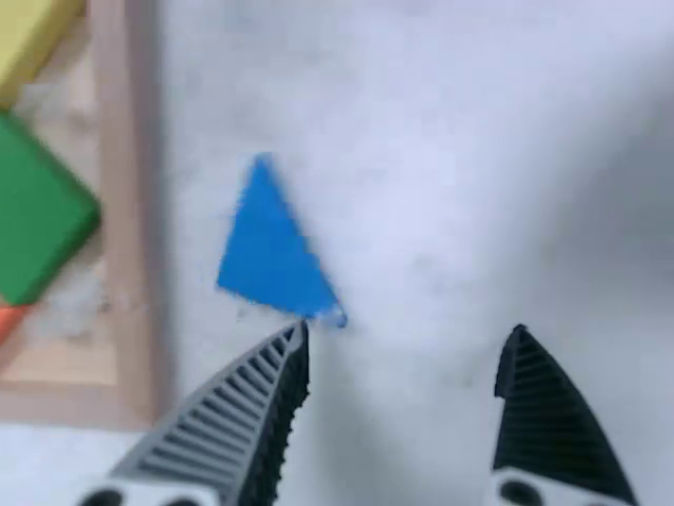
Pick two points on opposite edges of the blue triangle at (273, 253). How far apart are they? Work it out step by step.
Real size ≈ 2.6 cm
Opposite edges: (216, 281), (306, 238)
Size in pixels = √((306 - 216)² + (281 - 238)²) = 100 px
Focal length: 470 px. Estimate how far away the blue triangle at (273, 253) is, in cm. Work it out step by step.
Distance = focal length · real size / size in pixels = 470 · 2.6 / 100 = 12.2 cm
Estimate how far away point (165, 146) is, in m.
0.12
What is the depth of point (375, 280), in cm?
11.9
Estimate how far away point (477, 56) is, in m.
0.10
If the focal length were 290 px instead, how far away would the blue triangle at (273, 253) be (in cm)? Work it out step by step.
Distance = focal length · real size / size in pixels = 290 · 2.6 / 100 = 7.5 cm
